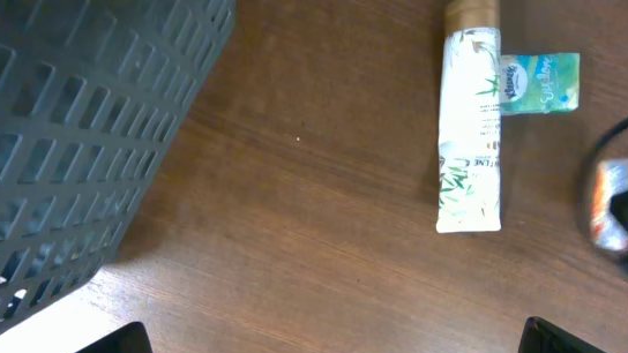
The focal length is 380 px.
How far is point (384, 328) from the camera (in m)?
0.385
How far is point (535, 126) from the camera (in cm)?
37.3
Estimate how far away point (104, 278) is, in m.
0.384
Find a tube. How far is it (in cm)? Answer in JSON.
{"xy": [471, 87], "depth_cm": 33.0}
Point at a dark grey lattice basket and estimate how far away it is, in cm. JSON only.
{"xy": [89, 68], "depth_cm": 19.9}
